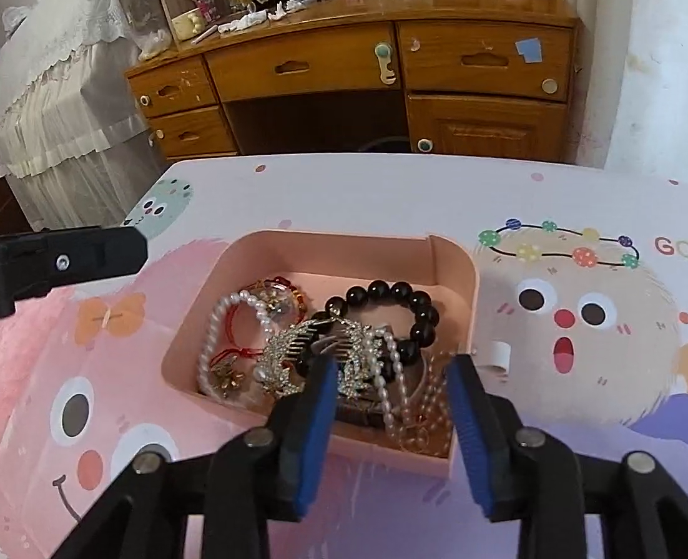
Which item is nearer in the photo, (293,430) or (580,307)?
(293,430)

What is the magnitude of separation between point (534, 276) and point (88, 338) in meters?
0.398

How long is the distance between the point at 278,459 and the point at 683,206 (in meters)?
0.383

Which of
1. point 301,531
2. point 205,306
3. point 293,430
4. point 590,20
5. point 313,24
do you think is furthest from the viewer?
point 313,24

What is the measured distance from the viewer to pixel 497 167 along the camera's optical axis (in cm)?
32.9

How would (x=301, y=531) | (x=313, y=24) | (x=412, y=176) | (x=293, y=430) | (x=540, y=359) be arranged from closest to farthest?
(x=293, y=430)
(x=301, y=531)
(x=540, y=359)
(x=412, y=176)
(x=313, y=24)

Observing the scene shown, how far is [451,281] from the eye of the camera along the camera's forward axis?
0.799ft

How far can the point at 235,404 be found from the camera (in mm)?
236

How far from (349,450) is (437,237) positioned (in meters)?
0.132

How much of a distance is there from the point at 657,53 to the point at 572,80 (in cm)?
38.7

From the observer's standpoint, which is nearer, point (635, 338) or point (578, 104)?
point (635, 338)

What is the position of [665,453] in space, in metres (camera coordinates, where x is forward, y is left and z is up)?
(0.143, -0.180, -0.105)

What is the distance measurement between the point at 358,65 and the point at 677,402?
2.528 feet

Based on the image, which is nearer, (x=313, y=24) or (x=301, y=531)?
(x=301, y=531)

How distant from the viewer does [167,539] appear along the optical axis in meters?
0.057

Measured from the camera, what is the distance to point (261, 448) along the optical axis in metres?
0.076

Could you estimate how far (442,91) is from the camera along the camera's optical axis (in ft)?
2.245

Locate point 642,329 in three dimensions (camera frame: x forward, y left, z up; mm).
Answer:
(195, -196, -36)

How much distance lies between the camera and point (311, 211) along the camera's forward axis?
34.4 cm

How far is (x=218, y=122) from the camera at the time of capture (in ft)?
3.107

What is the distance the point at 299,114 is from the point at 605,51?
37.58 inches

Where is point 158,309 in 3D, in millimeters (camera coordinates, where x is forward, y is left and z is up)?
(312, 166, -28)

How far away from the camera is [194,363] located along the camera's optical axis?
0.238 meters
